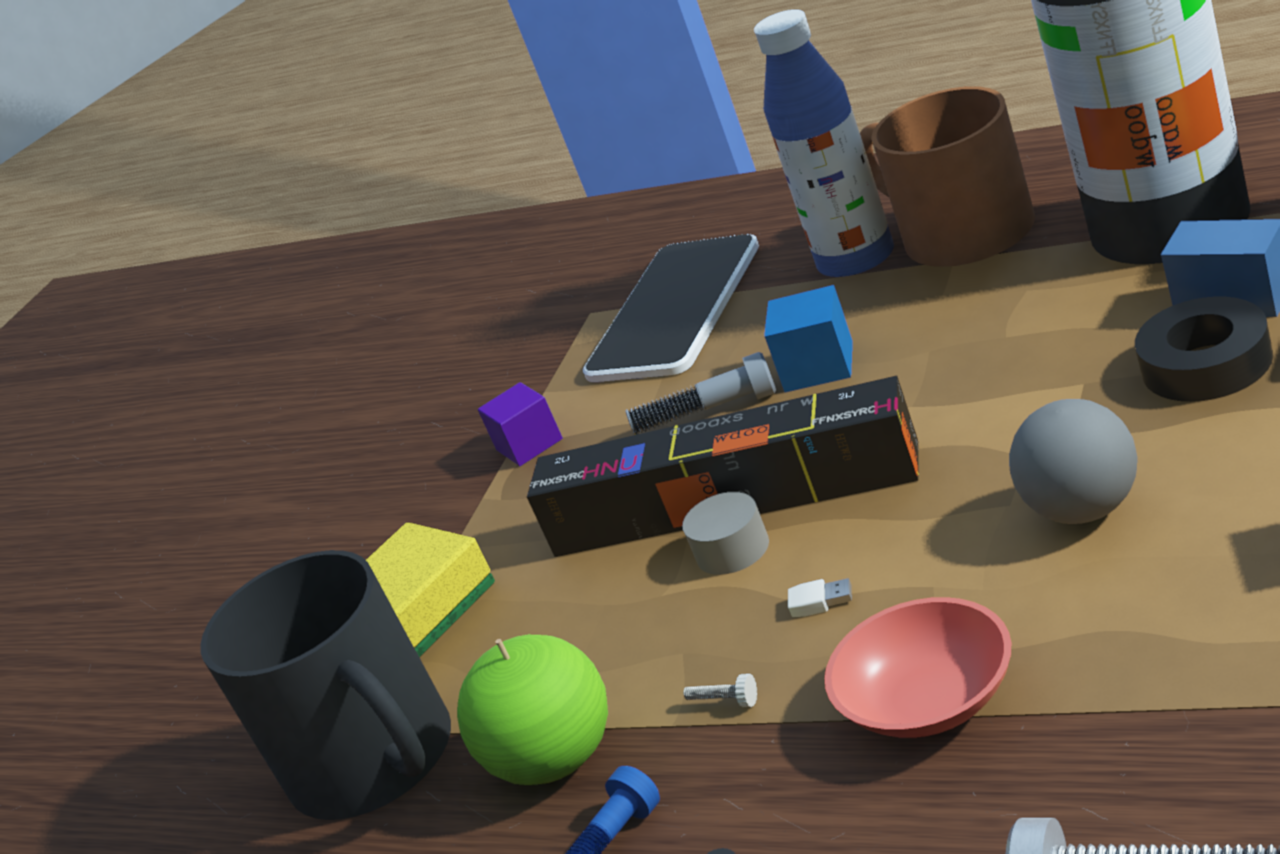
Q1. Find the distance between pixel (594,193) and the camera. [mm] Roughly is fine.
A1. In camera coordinates, pixel (594,193) has a depth of 2591mm.

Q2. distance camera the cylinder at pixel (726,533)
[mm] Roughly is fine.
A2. The picture puts the cylinder at pixel (726,533) at a depth of 888mm.

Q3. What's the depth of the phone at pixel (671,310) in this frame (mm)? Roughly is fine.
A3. The phone at pixel (671,310) sits 1127mm from the camera.

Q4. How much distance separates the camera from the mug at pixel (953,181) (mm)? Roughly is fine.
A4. The mug at pixel (953,181) is at a depth of 1038mm.

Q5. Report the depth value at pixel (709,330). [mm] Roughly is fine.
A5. The depth of pixel (709,330) is 1101mm.

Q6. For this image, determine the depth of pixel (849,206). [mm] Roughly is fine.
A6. Along the camera's viewing axis, pixel (849,206) is 1081mm out.

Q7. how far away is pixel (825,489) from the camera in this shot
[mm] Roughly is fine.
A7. Looking through the camera, pixel (825,489) is about 916mm away.

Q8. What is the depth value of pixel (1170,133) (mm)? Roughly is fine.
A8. Pixel (1170,133) has a depth from the camera of 952mm.

